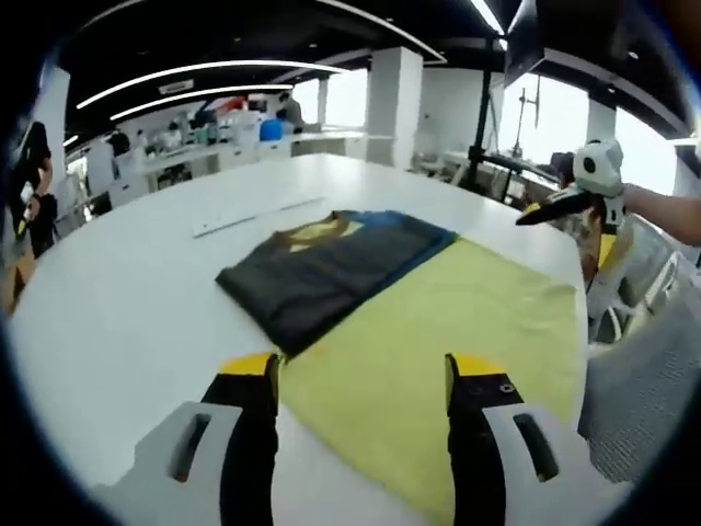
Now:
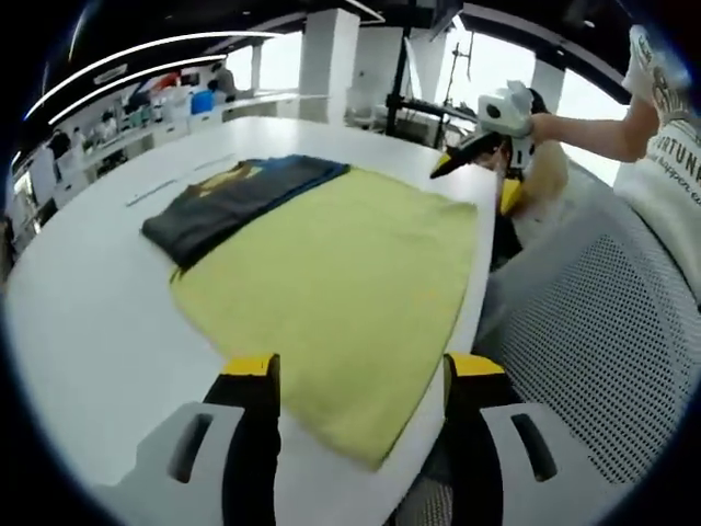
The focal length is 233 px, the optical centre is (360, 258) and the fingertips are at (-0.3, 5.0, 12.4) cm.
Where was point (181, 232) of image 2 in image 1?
[279, 302]
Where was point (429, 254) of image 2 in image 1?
[547, 351]
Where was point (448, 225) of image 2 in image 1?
[554, 312]
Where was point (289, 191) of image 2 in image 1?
[403, 263]
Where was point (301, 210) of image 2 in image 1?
[419, 292]
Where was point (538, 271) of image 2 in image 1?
[630, 368]
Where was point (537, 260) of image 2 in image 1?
[630, 356]
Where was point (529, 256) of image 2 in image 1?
[623, 352]
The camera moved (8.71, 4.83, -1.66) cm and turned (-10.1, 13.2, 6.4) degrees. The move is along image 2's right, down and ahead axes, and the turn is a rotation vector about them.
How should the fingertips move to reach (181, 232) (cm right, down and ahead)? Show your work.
Same point in image 1: (279, 302)
Lens distortion: too large to triangulate
Depth ~ 21.9 cm
Right of the camera ~ -21.5 cm
Down from the camera ~ -3.0 cm
From the fingertips = (right, down, depth) - fingertips = (-21.5, -3.0, 21.9) - (-0.3, 5.0, 12.4) = (-21.2, -8.0, 9.5) cm
Would closing now pinch that exact spot? no
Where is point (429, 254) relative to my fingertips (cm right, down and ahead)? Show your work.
Same point in image 1: (547, 351)
Lens distortion: too large to triangulate
Depth ~ 24.9 cm
Right of the camera ~ 7.7 cm
Down from the camera ~ -0.4 cm
From the fingertips = (right, down, depth) - fingertips = (7.7, -0.4, 24.9) - (-0.3, 5.0, 12.4) = (8.0, -5.4, 12.5) cm
Would closing now pinch that exact spot? no
